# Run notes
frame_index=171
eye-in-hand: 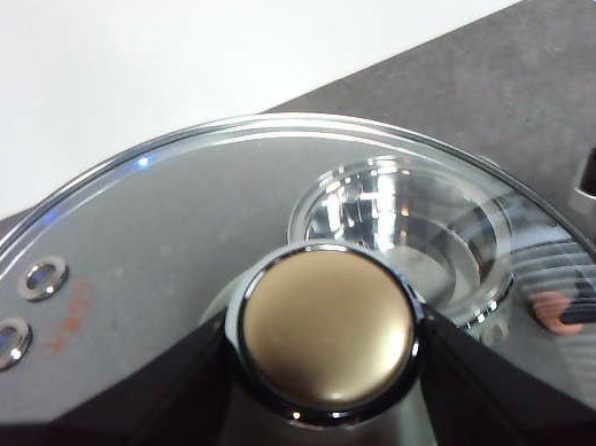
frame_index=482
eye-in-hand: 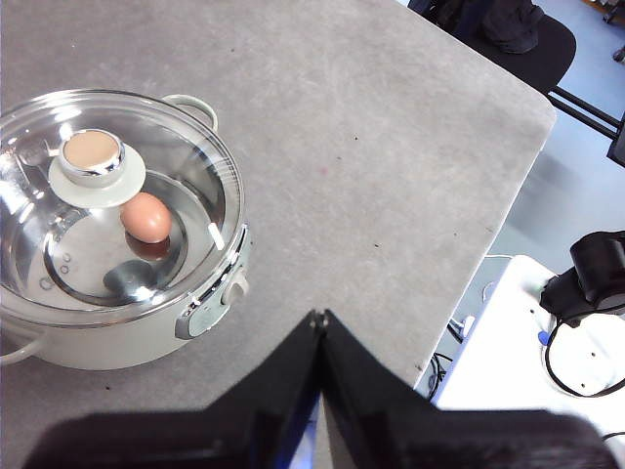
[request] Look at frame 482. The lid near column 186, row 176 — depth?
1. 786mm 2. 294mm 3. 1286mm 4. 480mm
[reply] 4.
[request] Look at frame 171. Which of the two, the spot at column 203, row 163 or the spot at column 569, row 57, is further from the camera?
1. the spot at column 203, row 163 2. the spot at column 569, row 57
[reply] 2.
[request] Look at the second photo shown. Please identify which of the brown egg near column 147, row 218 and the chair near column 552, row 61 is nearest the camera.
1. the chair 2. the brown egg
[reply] 2.
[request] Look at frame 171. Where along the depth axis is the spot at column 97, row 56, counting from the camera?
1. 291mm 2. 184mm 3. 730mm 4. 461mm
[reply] 3.
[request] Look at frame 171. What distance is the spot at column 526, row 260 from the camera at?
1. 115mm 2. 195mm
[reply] 2.
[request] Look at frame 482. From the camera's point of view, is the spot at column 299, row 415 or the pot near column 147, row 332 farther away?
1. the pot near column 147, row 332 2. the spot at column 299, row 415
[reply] 1.
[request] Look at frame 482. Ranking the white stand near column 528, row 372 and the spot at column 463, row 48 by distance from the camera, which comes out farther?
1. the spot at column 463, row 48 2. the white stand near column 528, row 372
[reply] 1.
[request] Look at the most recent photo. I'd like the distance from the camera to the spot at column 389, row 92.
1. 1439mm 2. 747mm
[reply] 2.
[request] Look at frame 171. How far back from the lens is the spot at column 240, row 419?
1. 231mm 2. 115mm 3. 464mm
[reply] 2.
